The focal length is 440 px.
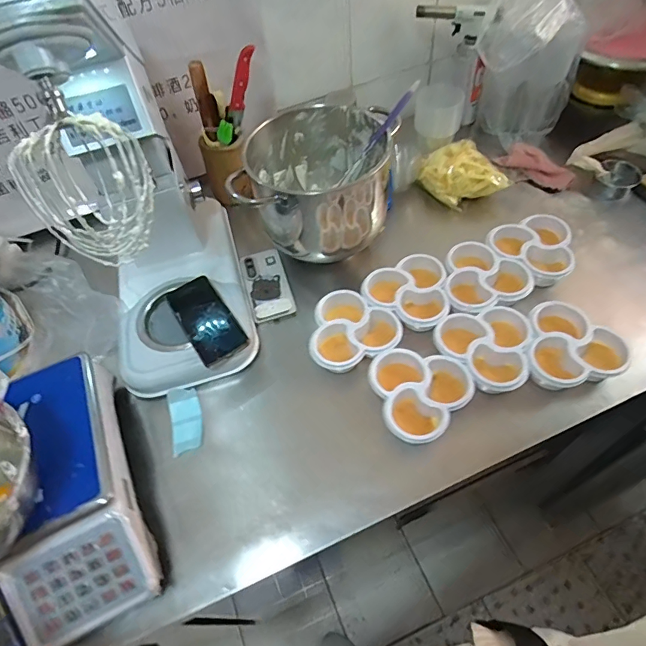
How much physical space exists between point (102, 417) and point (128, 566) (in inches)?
7.29

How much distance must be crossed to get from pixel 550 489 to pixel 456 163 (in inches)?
35.25

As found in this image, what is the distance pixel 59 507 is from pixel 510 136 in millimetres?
1029

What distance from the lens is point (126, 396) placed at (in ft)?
2.258

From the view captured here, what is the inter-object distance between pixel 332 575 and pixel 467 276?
0.912 m

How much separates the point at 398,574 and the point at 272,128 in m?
1.135

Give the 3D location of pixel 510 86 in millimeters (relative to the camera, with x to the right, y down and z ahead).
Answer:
(362, -457, 845)

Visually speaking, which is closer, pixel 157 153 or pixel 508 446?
pixel 508 446

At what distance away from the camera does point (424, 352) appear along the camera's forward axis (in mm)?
712

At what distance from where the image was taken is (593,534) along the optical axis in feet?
3.794

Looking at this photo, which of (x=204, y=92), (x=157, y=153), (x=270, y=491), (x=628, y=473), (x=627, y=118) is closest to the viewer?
(x=270, y=491)

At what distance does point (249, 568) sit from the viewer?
552 mm

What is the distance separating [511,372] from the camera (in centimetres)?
63.4

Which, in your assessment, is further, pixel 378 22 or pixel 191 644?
pixel 191 644

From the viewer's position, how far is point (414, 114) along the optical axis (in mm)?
895

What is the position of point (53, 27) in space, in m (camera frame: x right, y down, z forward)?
(-0.267, -0.292, 0.432)

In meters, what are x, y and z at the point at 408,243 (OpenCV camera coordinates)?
(0.196, -0.181, 0.997)

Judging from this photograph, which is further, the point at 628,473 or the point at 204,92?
the point at 628,473

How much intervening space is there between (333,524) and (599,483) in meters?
0.898

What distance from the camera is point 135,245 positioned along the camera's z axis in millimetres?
517

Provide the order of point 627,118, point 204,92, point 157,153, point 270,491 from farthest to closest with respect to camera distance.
1. point 627,118
2. point 204,92
3. point 157,153
4. point 270,491

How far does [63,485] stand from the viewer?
50.6 centimetres

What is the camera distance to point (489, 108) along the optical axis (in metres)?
0.929
